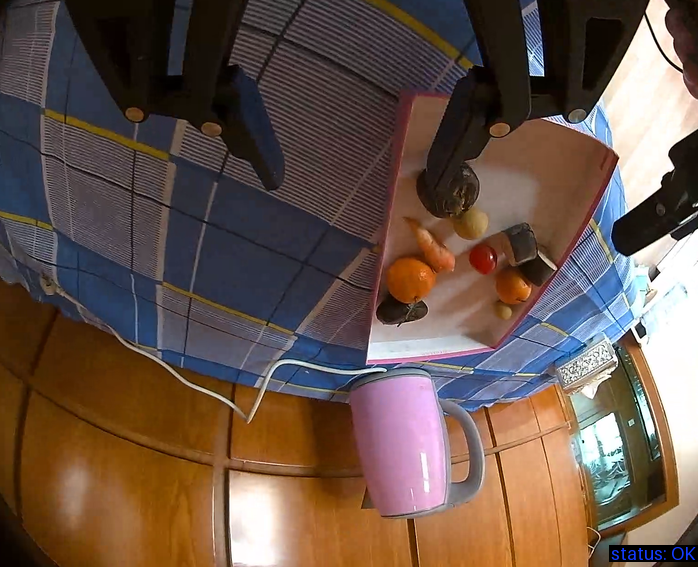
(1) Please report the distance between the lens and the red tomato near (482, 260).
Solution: 0.225 m.
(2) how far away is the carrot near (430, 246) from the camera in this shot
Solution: 0.214 m.
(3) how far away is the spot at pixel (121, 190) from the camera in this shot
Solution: 0.177 m.
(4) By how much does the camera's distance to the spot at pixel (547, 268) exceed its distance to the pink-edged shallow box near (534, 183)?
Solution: 0.034 m.
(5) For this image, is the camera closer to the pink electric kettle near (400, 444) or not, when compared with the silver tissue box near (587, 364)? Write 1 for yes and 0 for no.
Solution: 1
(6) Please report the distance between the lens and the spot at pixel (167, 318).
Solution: 0.312 m.
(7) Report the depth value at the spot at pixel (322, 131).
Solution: 0.159 m.
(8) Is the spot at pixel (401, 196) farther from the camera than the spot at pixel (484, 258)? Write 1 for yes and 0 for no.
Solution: 0
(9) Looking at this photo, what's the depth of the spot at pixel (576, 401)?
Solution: 2.294 m.
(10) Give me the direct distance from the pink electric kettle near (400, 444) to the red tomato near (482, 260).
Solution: 0.289 m.
